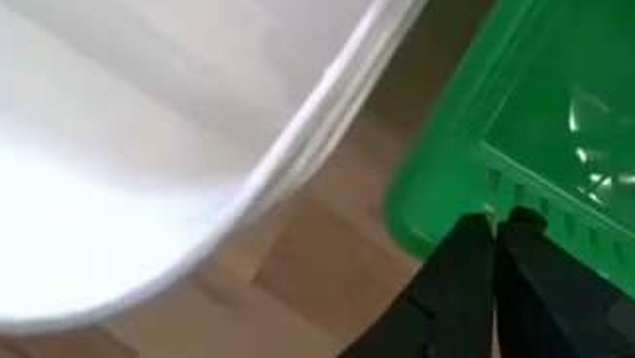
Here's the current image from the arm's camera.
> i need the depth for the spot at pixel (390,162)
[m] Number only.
0.227
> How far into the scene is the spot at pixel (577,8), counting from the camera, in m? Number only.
0.190
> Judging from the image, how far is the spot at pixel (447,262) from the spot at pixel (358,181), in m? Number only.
0.146
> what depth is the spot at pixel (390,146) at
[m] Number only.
0.226
